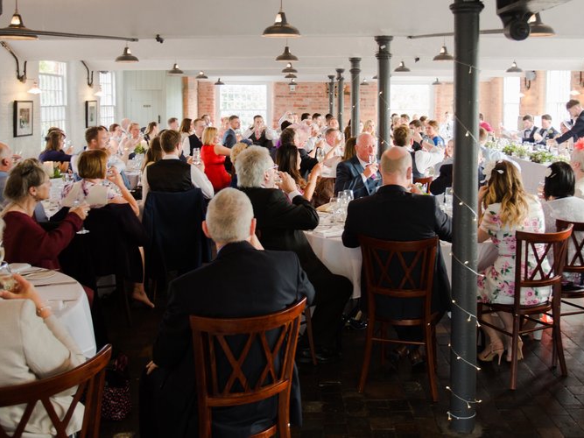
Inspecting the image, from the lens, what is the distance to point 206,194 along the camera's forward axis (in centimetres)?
690

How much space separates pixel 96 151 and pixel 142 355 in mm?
1520

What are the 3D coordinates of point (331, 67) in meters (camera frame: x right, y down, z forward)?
(1.03, -3.94, 19.41)

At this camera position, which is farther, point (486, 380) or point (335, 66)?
point (335, 66)

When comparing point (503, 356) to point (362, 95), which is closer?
point (503, 356)

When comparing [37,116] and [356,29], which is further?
[37,116]

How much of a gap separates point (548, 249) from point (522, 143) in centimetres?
1153

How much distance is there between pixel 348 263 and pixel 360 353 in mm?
670

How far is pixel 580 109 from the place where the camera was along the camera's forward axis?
1212 cm

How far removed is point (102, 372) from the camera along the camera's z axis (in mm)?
2544

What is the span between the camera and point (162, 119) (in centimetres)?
2364

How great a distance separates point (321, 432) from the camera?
12.9 ft

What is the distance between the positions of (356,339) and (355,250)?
2.87 feet

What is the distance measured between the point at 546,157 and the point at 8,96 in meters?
8.82

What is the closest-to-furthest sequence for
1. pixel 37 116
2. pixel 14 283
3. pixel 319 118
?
pixel 14 283 → pixel 37 116 → pixel 319 118

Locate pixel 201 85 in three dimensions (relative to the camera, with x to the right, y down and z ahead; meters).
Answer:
(-3.21, -4.77, 26.79)

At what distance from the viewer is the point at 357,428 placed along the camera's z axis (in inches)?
156

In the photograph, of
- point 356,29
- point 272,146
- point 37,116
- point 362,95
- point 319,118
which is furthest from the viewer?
point 362,95

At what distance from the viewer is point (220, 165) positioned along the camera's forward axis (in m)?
9.03

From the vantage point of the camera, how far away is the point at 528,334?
18.2 ft

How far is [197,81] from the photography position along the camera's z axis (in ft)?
86.7

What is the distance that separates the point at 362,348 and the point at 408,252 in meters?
1.21

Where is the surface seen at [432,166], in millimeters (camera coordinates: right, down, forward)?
(1670, -631, 8818)
